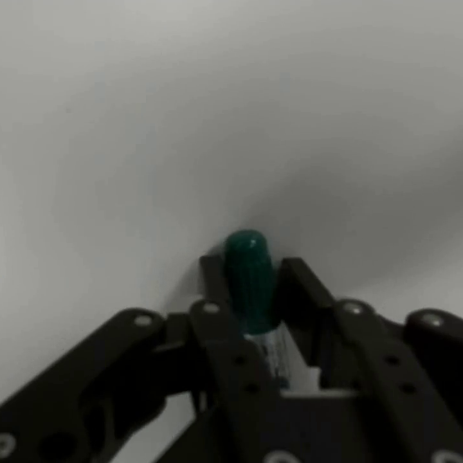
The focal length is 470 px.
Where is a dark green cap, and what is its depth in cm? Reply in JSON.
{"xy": [247, 261], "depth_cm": 16.0}
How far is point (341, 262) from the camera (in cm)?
17.0
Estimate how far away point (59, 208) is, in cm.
16.9
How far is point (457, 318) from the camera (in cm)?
12.1
